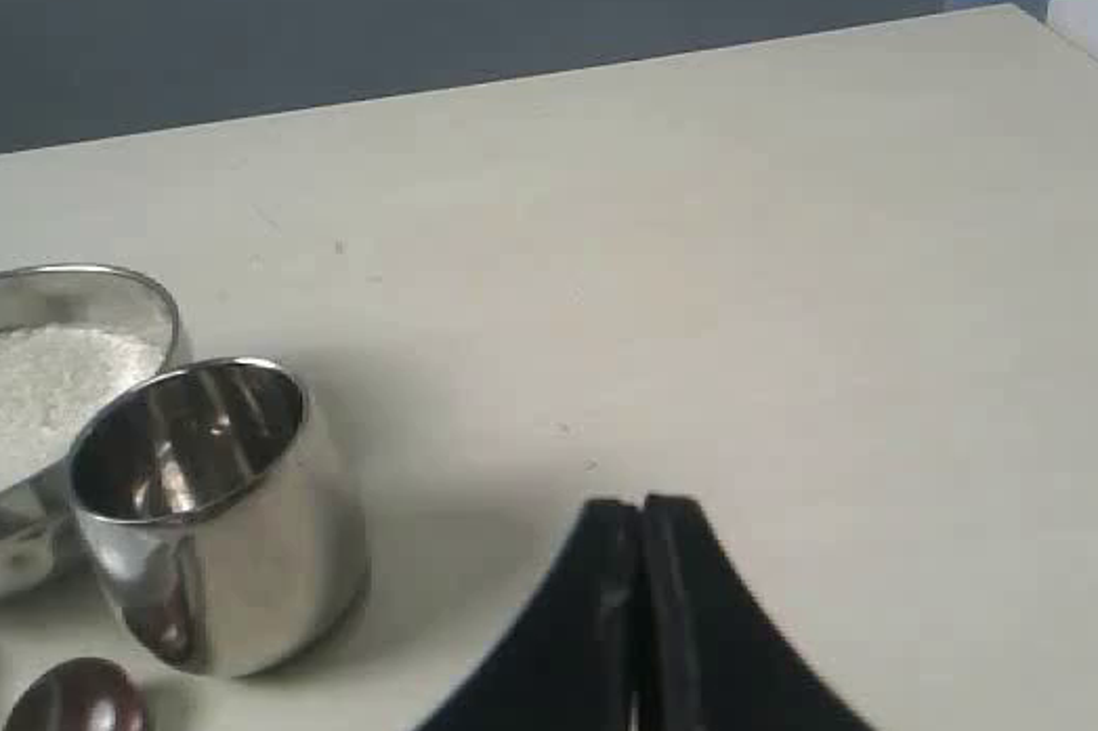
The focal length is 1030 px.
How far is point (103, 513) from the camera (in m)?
0.279
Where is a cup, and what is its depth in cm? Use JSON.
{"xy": [215, 507], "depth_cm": 26.1}
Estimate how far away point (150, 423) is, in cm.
30.4
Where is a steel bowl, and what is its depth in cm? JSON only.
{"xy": [28, 532], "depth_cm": 30.9}
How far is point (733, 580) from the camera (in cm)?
9.6
